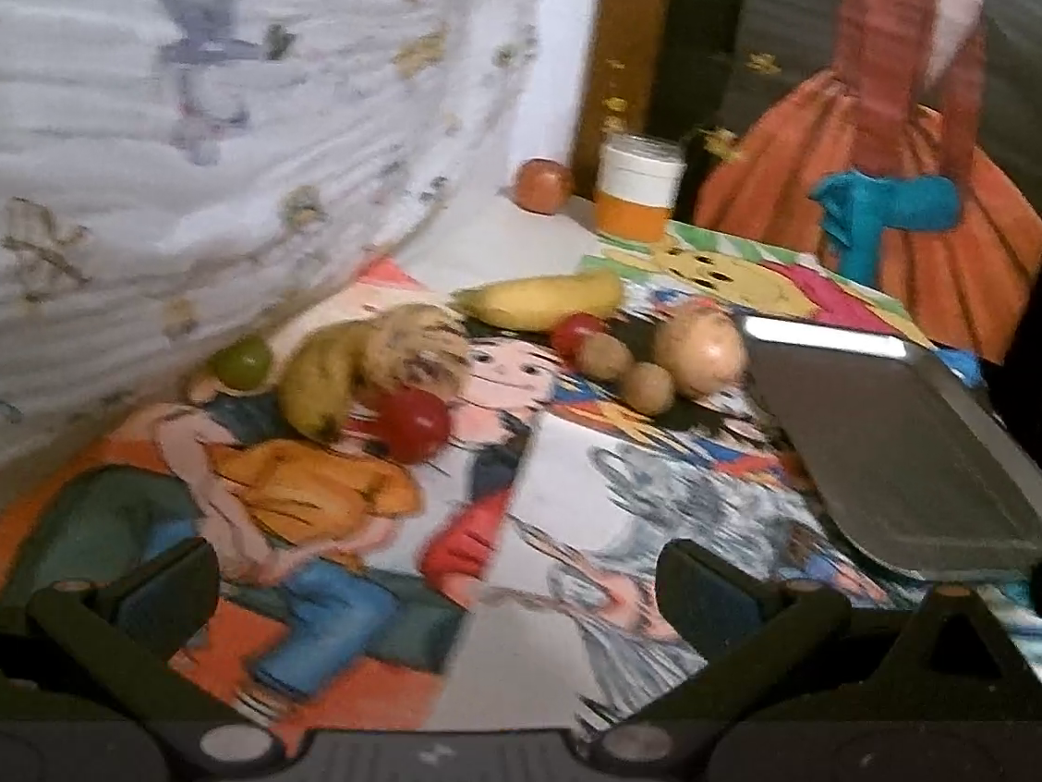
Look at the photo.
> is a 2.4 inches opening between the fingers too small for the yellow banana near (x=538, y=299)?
no
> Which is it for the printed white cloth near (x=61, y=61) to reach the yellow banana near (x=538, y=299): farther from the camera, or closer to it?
farther
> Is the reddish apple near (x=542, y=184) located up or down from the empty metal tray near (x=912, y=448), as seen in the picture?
up
